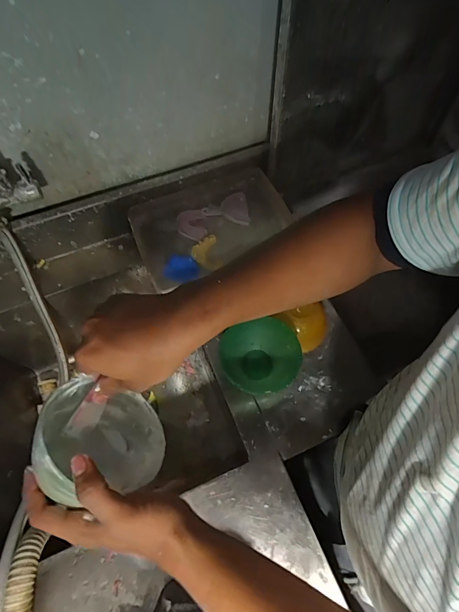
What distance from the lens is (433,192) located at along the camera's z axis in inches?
11.53

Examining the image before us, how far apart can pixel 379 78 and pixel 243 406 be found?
0.590 metres

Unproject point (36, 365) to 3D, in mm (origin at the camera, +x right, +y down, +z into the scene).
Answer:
(-472, 146, 836)

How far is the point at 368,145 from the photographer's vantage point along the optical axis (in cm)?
69.0

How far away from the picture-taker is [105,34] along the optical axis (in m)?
0.415

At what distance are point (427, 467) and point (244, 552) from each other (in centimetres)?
18.1

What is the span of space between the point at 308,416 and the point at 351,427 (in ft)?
0.244

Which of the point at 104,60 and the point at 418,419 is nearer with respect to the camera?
the point at 418,419

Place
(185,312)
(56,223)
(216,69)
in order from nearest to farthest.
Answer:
(185,312), (216,69), (56,223)

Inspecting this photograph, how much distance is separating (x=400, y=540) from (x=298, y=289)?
239 millimetres

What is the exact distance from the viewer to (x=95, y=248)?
2.160 ft

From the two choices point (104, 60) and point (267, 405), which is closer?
point (104, 60)

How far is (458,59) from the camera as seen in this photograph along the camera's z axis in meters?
0.619

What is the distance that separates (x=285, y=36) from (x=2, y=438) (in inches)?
32.52

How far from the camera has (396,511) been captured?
30.3cm

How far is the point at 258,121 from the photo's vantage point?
61.9 cm

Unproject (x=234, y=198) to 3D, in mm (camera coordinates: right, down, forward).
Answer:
(9, -209, 668)

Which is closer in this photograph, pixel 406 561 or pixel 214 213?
pixel 406 561

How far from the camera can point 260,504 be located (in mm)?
494

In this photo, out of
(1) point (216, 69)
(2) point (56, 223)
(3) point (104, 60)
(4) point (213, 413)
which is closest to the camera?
(3) point (104, 60)

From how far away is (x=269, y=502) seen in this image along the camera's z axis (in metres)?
0.495

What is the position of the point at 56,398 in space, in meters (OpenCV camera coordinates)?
(-0.172, 0.092, 0.339)

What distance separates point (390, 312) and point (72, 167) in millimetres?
792
